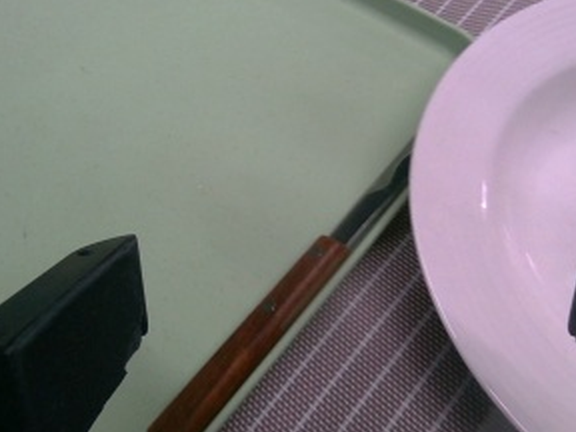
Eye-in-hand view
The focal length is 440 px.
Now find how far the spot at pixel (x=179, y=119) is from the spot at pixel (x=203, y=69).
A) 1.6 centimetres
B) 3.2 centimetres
B

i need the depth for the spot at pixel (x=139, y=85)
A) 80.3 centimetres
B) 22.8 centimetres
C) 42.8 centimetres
B

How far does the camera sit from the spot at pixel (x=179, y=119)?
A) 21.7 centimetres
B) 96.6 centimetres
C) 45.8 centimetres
A

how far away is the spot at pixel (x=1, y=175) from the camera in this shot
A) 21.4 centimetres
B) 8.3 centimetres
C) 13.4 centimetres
A

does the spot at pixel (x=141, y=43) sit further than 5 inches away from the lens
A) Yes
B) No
A

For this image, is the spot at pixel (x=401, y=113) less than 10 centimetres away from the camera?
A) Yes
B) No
B

